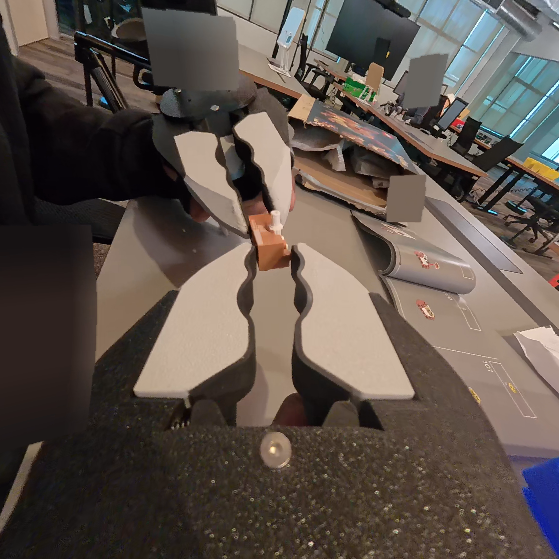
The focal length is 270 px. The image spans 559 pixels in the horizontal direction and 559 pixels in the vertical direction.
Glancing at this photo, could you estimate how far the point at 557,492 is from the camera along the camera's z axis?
17.3cm

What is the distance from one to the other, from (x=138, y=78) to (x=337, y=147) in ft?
3.374

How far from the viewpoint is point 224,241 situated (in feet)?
0.921

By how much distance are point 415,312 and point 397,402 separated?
275 mm

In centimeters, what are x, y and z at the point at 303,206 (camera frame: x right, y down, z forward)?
(3.6, -11.2, 39.9)

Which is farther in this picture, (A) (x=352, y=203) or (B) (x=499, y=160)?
(B) (x=499, y=160)

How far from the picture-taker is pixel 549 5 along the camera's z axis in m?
4.192

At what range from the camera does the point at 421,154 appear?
232.7 cm

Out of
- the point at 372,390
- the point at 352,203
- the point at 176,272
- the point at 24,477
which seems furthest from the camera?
the point at 352,203

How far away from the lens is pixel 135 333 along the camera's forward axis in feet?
0.254

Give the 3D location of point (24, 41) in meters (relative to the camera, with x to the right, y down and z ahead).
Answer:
(-2.487, -2.329, 2.424)

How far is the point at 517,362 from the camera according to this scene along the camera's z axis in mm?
320

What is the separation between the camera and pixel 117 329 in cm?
18.2

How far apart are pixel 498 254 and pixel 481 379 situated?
410 mm

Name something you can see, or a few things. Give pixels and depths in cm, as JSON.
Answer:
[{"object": "cardboard box", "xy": [349, 173], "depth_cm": 56.8}, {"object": "open booklet", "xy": [428, 264], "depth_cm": 33.1}, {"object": "white pin", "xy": [275, 221], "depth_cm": 13.7}, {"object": "brown assembly", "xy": [269, 253], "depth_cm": 13.1}]

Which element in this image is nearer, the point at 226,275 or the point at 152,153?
the point at 226,275

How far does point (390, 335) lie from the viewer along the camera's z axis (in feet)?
0.264

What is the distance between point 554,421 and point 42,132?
571 mm
